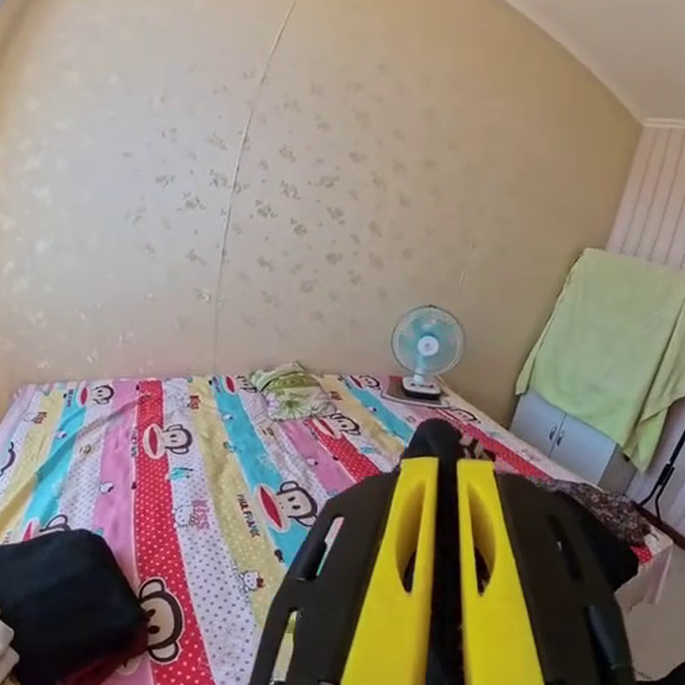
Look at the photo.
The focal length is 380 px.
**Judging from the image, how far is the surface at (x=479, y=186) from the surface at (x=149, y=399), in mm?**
2272 millimetres

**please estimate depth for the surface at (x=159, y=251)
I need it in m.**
1.928 metres

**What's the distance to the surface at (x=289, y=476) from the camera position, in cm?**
127.6 centimetres

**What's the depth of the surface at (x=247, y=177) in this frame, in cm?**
199.6 centimetres

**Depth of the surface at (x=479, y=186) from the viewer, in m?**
2.419 metres

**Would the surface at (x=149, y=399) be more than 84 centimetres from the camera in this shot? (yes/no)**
yes

